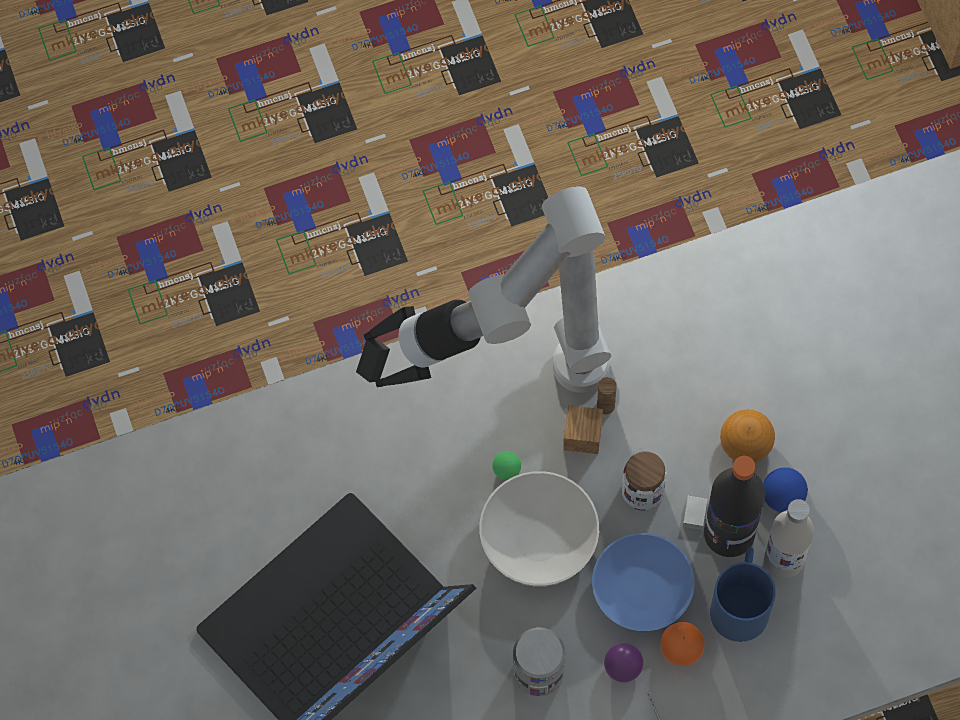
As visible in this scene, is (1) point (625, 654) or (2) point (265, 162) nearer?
(1) point (625, 654)

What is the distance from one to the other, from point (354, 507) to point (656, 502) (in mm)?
445

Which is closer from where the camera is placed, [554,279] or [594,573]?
[594,573]

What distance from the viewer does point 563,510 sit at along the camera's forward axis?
13.699 feet

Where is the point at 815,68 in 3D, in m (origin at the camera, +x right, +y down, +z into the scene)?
(0.620, -0.539, 5.230)

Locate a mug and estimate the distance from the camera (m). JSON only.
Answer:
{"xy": [742, 600], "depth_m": 4.128}

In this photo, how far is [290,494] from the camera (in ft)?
13.783

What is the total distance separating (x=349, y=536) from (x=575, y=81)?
1.366 meters

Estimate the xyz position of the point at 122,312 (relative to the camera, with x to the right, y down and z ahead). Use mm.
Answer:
(-641, -85, 5075)

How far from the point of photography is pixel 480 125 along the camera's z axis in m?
5.198

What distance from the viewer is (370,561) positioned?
414.9cm

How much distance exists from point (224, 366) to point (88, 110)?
574 mm

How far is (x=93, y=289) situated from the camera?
16.706 ft

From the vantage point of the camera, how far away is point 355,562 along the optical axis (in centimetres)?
414.8

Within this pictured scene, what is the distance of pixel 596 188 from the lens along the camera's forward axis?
5.149 meters

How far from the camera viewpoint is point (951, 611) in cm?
412.1

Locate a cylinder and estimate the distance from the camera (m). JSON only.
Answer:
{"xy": [606, 395], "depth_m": 4.163}

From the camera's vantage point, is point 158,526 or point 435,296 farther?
point 435,296

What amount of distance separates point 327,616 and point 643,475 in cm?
50.3
